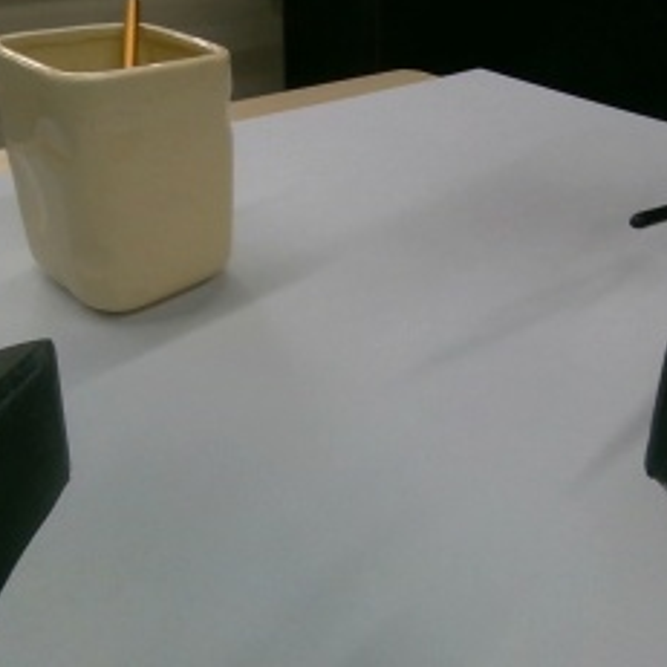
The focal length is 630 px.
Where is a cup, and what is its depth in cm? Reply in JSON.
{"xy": [116, 131], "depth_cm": 23.8}
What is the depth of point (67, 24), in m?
1.42
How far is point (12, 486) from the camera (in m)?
0.07
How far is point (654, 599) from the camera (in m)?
0.19
